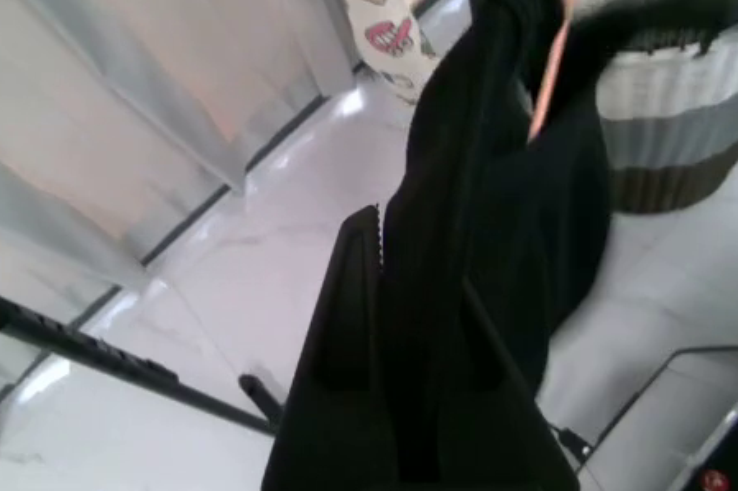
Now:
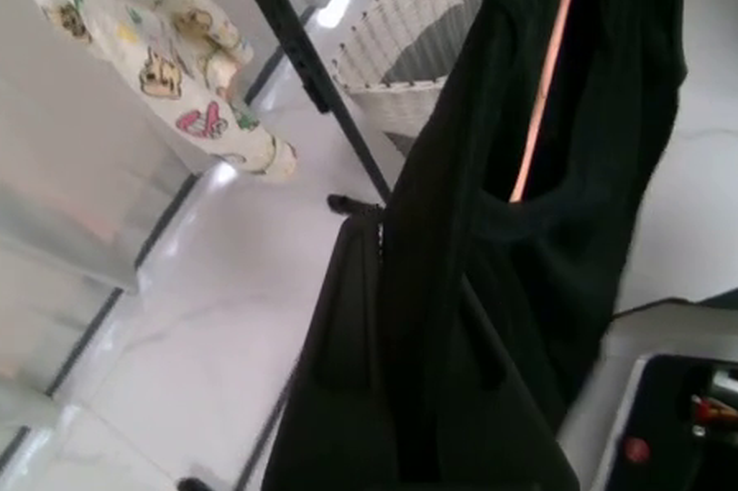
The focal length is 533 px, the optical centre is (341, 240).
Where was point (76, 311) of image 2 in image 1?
[185, 196]
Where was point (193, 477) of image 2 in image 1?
[253, 375]
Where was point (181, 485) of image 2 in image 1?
[242, 379]
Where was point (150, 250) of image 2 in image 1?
[263, 158]
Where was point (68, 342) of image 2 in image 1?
[171, 222]
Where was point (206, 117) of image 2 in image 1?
[396, 31]
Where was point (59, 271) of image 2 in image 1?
[180, 155]
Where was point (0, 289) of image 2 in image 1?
[127, 157]
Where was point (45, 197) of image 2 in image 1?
[185, 83]
